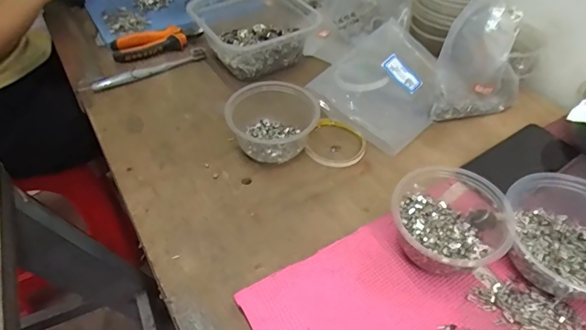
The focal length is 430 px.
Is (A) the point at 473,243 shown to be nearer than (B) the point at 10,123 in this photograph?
Yes

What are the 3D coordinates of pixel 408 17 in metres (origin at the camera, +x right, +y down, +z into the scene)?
(0.192, -0.244, 0.707)

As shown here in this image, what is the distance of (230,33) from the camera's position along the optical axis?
2.306 feet

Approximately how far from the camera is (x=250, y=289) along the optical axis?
1.379ft

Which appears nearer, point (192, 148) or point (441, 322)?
point (441, 322)

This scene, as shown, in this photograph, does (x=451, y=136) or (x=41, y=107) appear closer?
(x=451, y=136)

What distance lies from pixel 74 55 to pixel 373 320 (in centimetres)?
62.6

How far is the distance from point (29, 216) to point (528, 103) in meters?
0.785

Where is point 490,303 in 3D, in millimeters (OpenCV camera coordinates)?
(191, 134, 413)

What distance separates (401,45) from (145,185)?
446 mm

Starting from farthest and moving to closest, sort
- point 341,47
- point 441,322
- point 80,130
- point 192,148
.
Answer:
point 80,130 > point 341,47 > point 192,148 > point 441,322

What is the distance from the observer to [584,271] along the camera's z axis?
1.344ft

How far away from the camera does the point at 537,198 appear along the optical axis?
1.573ft

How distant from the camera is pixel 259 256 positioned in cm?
45.8

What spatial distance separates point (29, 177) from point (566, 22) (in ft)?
3.256

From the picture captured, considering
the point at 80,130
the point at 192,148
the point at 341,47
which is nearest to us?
the point at 192,148

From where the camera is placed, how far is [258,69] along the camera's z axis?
65.3cm

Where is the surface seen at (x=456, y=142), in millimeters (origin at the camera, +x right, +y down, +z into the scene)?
(222, -31, 582)

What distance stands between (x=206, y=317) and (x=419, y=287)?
0.212 m

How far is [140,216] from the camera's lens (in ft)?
1.606

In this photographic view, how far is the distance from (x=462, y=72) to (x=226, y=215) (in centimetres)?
37.5

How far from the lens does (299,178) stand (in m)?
0.534

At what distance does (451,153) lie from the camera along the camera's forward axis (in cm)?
56.6
